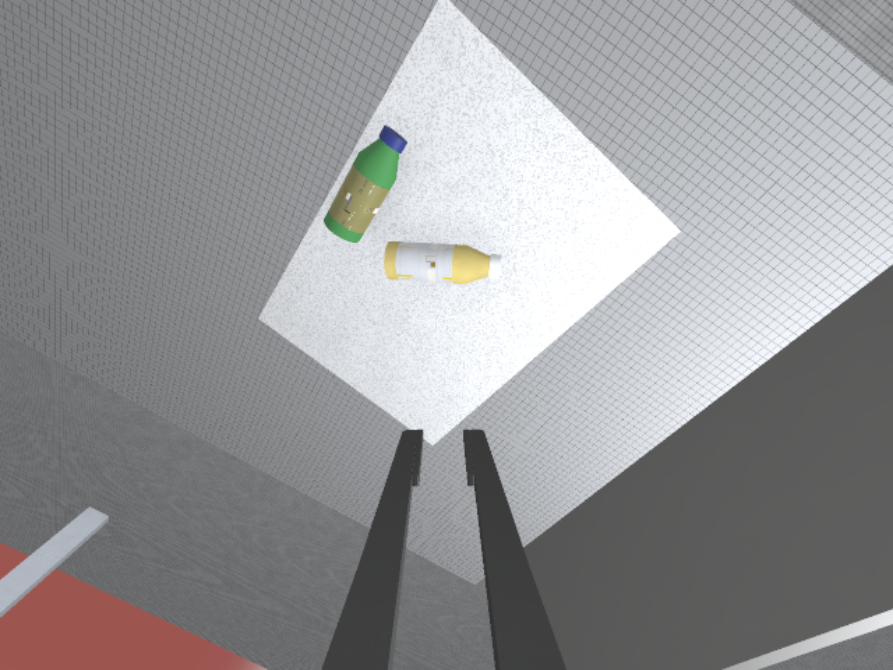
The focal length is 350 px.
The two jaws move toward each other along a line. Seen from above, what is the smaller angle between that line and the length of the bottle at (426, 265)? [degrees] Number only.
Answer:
1
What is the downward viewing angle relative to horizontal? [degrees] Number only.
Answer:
62
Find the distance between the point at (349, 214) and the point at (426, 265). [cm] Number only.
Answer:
11
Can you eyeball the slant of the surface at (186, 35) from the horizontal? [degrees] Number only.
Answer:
0
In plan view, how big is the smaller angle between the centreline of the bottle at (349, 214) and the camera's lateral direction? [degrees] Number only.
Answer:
54
